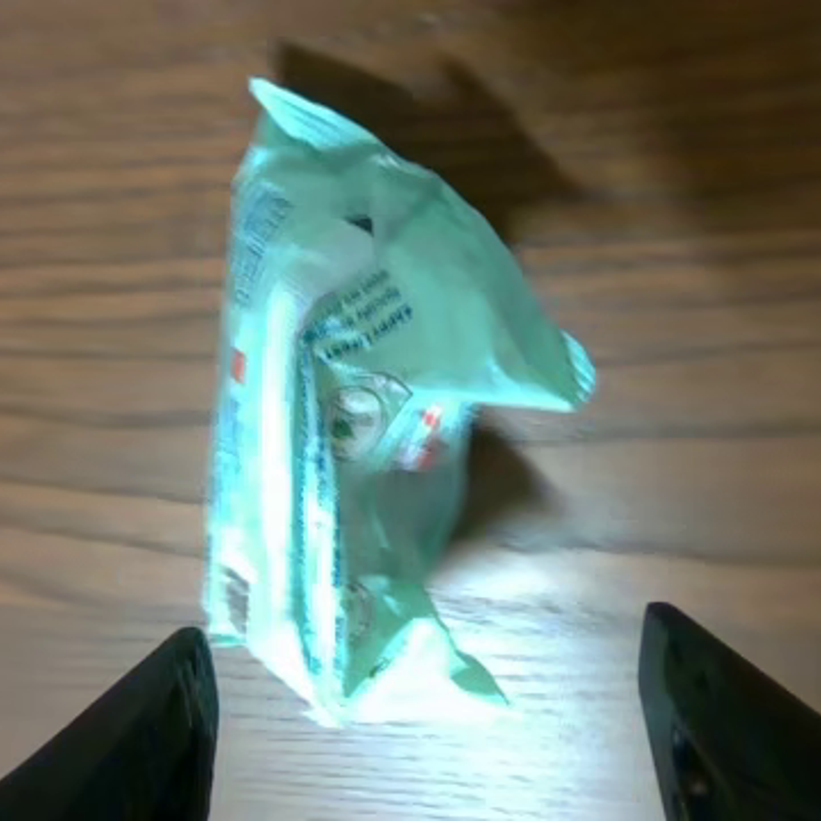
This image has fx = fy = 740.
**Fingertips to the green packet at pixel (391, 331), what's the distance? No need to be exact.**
around 5 cm

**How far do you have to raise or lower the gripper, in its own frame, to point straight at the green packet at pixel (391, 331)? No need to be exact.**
up by 3 cm

